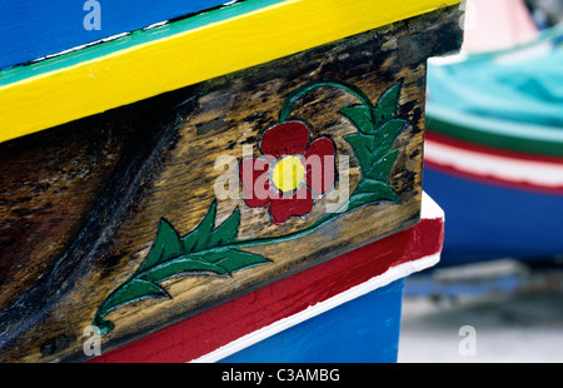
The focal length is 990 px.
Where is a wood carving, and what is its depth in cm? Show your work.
Pixel: (277, 197)
Opposite edges: (94, 319), (399, 91)
Apparent size = √((399 - 94)² + (319 - 91)²) = 381 px
True size ≈ 32.2 cm
Distance from the camera = focal length · true size / apparent size = 990 · 32.2 / 381 = 83.7 cm
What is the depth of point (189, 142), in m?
0.78
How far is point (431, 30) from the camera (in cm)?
82.0
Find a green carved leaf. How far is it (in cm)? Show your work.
Pixel: (182, 260)
Opposite edges: (94, 318), (238, 232)
Apparent size = √((238 - 94)² + (318 - 232)²) = 168 px
True size ≈ 13.9 cm
Distance from the camera = focal length · true size / apparent size = 990 · 13.9 / 168 = 81.9 cm
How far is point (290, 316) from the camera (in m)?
0.92
